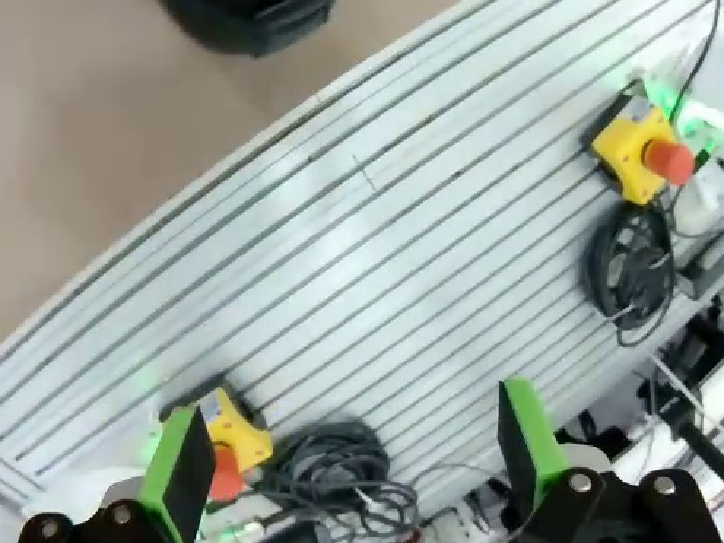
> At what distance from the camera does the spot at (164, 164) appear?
0.246 m.
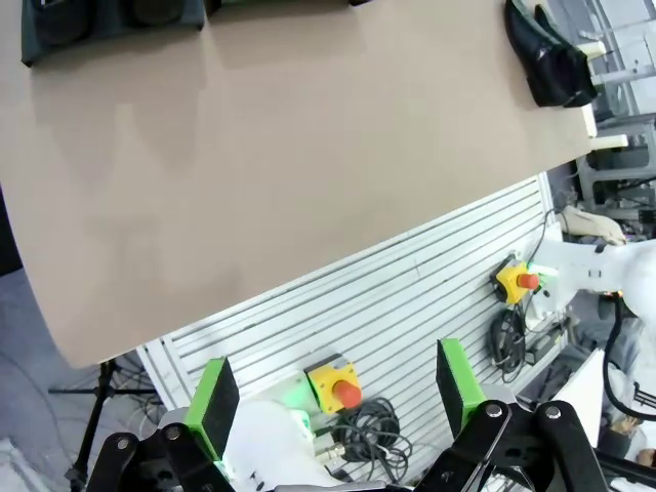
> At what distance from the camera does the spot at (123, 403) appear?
1.131 m.
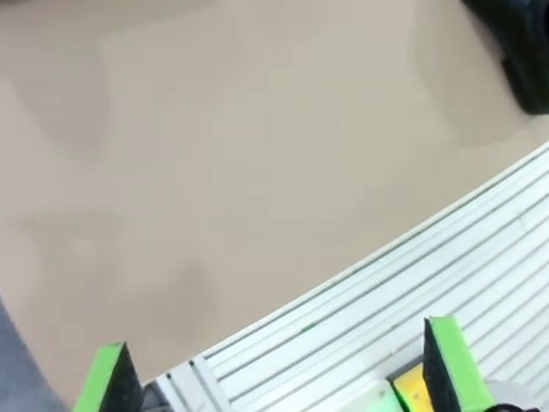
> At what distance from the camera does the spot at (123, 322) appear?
0.425 m.
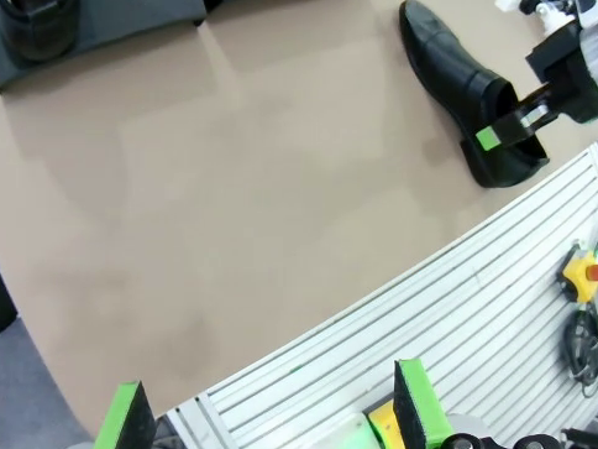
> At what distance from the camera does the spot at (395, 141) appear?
0.527 m.
